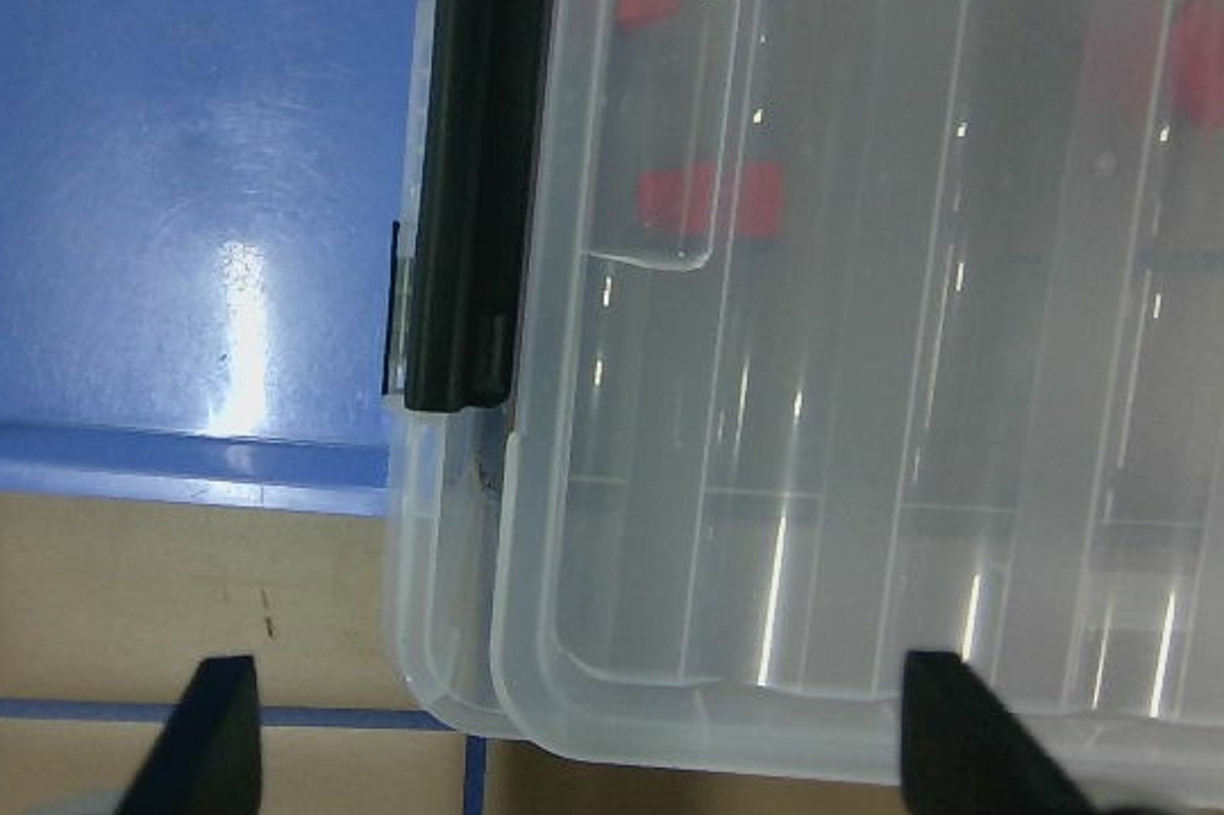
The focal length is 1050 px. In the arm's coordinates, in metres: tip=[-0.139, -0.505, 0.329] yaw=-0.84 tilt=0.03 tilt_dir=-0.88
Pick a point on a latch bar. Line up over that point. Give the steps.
Latch bar: pixel (466, 101)
Going straight down, the gripper lands at: (535, 430)
Error right in the image ≈ -0.019 m
Error up in the image ≈ 0.095 m
Image right, in the arm's axes = (cos(yaw), sin(yaw)) = (cos(-0.84), sin(-0.84)) = (0.667, -0.745)
Image up, in the arm's axes = (-sin(yaw), cos(yaw)) = (0.745, 0.667)
Move = error right * image right + error up * image up = -0.019 * (0.667, -0.745) + 0.095 * (0.745, 0.667) = (0.058, 0.078) m
Target = tip + move = (-0.139, -0.505) + (0.058, 0.078) = (-0.081, -0.427) m
Distance to move = sqrt(0.058^2 + 0.078^2) = 0.097 m
Lined up already (within 0.02 m)? 0.097 >= 0.02, so no
